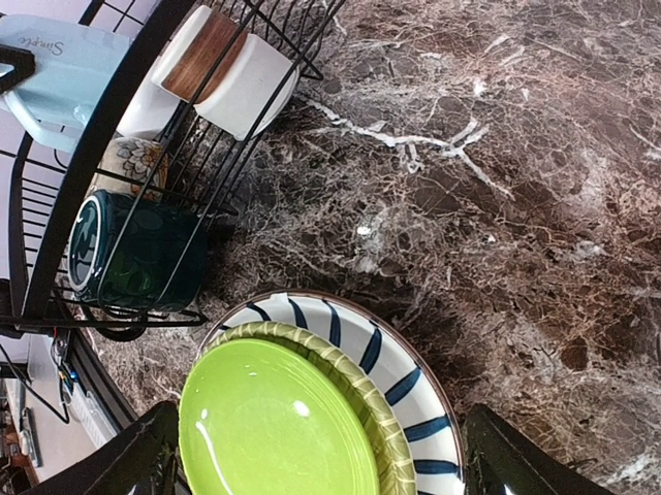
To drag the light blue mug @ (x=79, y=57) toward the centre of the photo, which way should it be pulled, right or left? Right
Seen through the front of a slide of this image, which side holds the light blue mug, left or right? Left
